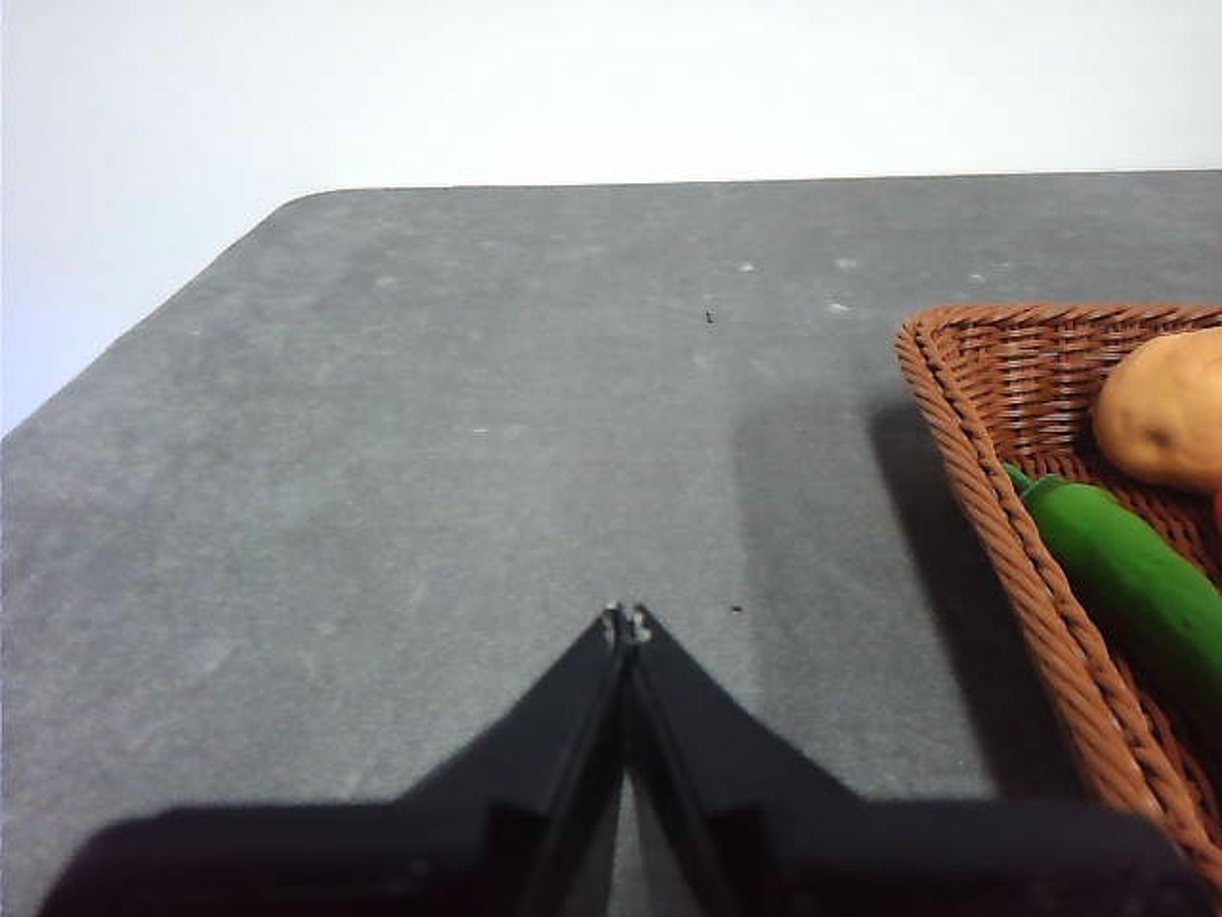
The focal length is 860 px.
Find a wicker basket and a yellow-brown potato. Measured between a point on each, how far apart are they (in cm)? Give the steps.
Wicker basket: pixel (1003, 377), depth ≈ 35.6 cm
Yellow-brown potato: pixel (1159, 400), depth ≈ 30.4 cm
Offset across the image ≈ 3.4 cm
Depth offset = 35.6 − 30.4 = 5.2 cm
Distance = √(offset across the image² + depth offset²) = √(3.4² + 5.2²) = 6.2 cm
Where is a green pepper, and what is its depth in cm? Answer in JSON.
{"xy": [1148, 597], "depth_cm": 24.6}
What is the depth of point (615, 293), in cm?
53.4
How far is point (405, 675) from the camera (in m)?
0.279
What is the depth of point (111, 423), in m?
0.418
